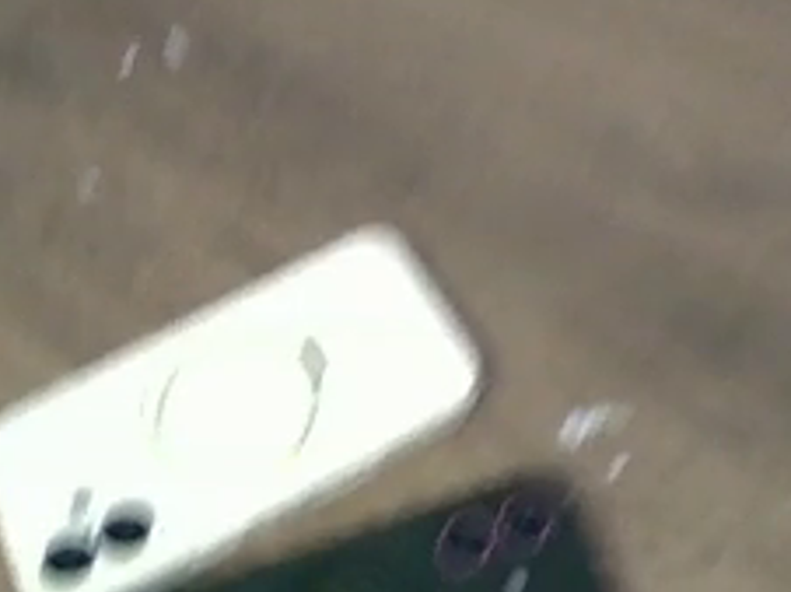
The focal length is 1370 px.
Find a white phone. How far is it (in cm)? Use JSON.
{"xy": [253, 408], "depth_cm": 42.9}
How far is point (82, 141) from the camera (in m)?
0.525
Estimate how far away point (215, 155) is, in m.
0.514
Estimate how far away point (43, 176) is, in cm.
51.5
